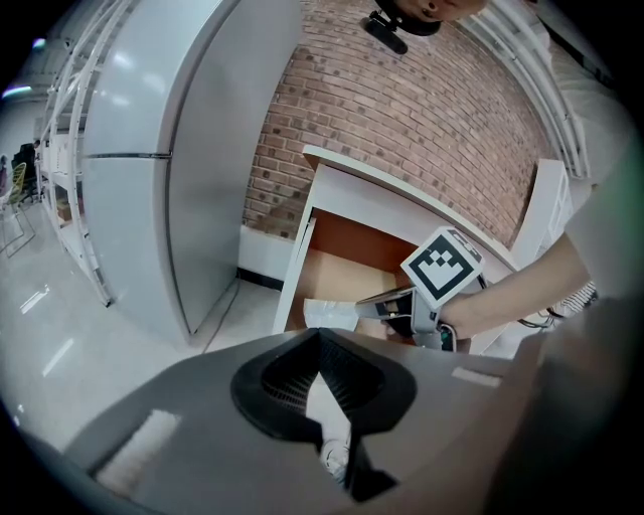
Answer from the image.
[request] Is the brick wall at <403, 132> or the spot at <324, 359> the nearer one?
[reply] The spot at <324, 359>
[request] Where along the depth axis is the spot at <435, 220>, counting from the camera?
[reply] 26.9 centimeters
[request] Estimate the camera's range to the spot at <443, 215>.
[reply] 23.7 centimeters
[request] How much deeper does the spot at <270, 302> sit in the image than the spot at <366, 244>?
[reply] 51.3 centimeters
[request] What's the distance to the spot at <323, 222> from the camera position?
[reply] 33.5 centimeters
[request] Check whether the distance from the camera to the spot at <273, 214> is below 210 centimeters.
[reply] Yes
